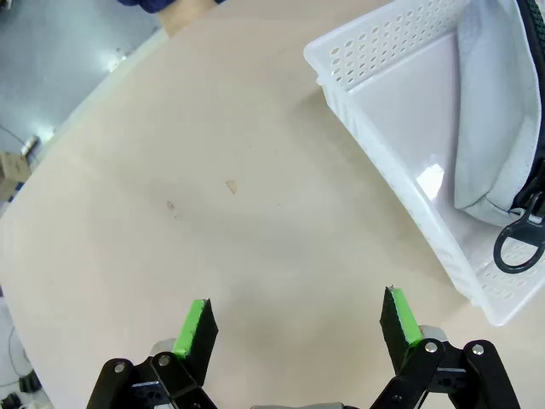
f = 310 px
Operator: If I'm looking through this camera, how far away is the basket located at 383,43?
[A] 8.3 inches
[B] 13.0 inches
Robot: [A]
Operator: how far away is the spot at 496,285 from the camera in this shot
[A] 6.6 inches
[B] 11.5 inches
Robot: [A]
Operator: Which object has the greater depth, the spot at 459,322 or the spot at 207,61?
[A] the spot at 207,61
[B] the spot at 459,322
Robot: [A]
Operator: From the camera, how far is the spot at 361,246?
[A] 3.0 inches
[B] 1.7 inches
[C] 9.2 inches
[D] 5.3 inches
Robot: [C]
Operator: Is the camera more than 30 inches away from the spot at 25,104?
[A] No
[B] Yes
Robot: [B]
